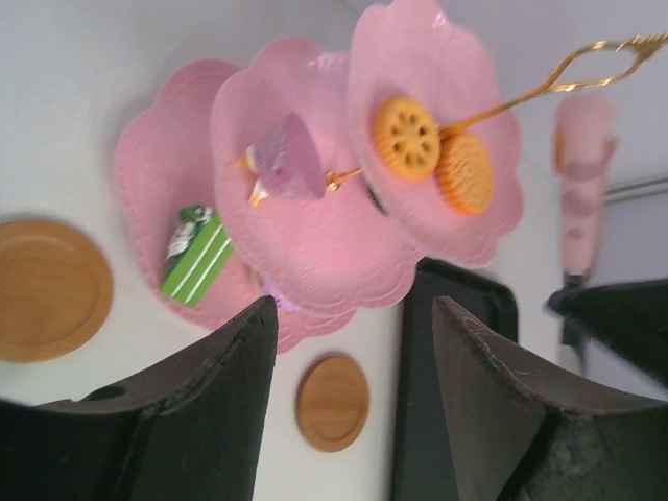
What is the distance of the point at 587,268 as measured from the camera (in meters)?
0.24

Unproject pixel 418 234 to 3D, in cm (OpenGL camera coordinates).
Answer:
(4.3, 0.8, -22.6)

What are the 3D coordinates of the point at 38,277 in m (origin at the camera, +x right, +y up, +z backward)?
(-0.189, -0.017, -0.297)

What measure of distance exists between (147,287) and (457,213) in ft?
0.77

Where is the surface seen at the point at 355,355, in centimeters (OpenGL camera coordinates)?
(2.3, -10.9, -46.4)

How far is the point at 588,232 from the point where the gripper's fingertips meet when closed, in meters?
0.16

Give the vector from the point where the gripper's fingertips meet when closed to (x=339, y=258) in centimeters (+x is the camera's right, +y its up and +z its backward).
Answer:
(-0.2, 1.3, -18.0)

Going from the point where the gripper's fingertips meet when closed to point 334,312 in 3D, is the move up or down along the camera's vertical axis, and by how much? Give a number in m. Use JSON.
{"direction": "down", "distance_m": 0.024}

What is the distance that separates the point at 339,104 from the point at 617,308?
0.22 meters

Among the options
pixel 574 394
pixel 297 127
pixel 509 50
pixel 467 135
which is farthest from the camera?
pixel 509 50

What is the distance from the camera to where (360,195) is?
13.83 inches

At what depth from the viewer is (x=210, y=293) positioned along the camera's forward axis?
36.8cm

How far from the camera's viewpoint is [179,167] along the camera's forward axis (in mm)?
369

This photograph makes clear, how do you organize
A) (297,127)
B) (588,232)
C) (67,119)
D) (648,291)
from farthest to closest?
(67,119) → (297,127) → (588,232) → (648,291)

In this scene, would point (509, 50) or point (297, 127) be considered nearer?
point (297, 127)

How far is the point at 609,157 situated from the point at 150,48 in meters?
0.35

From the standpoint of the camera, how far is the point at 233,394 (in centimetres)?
9.5

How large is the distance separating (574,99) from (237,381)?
0.788ft

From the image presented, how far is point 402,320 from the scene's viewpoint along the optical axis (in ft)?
1.69

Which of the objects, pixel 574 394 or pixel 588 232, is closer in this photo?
pixel 574 394

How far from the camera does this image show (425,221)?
0.784 feet

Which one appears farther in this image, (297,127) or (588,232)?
(297,127)

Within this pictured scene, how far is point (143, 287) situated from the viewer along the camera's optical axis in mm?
341

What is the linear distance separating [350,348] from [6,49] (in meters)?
0.36

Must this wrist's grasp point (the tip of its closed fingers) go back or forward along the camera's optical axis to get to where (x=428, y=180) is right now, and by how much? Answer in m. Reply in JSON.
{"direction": "forward", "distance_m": 0.097}

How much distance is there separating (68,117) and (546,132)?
0.67 metres

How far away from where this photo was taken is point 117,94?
34.9cm
